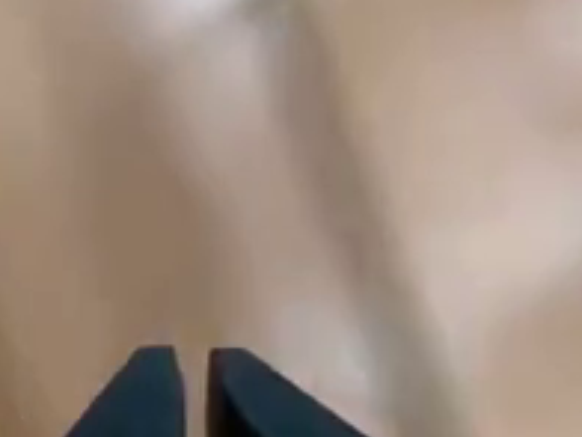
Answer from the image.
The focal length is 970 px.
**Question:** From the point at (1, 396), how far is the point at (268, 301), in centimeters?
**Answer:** Estimated: 12.1 centimeters.

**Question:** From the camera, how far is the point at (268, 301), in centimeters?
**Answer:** The depth is 38.7 centimeters.

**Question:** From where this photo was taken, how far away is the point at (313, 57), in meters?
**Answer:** Its depth is about 0.233 meters.

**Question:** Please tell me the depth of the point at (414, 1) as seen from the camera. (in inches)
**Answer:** Approximately 10.2 inches.

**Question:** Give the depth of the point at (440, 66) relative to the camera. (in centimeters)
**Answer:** Around 25.8 centimeters.

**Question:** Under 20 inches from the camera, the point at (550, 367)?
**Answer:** yep

